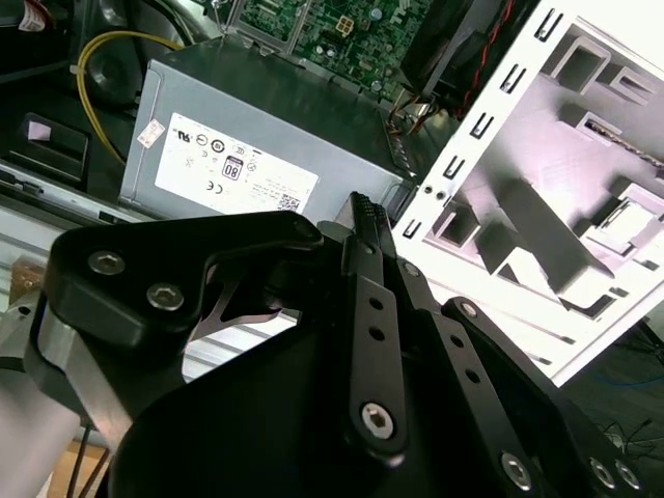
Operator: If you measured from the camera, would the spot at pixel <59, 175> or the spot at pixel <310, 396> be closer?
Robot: the spot at pixel <310, 396>
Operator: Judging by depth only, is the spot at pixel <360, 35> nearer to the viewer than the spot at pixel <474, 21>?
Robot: no
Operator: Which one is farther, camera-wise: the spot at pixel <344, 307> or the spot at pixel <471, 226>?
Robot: the spot at pixel <471, 226>
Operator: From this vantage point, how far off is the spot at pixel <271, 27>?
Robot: 0.303 m
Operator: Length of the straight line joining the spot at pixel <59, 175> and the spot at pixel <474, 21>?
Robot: 0.217 m
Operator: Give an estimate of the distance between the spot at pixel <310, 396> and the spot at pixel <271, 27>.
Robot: 0.301 m
